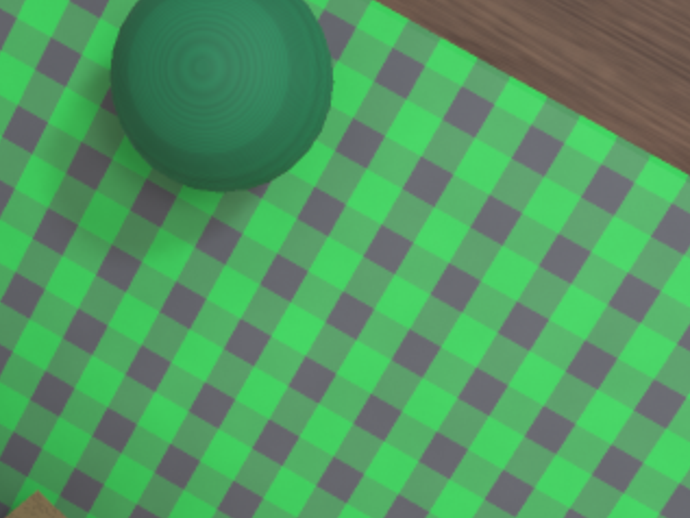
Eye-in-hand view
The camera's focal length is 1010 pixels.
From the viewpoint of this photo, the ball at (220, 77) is 23.1 centimeters away.
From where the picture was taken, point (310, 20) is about 24.7 centimeters away.
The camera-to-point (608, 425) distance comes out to 28.9 centimeters.
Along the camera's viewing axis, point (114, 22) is 28.7 centimeters out.
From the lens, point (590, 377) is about 28.9 centimeters away.
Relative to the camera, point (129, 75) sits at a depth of 23.8 centimeters.
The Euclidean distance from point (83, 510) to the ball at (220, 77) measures 14.5 centimeters.
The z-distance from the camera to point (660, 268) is 28.6 centimeters.
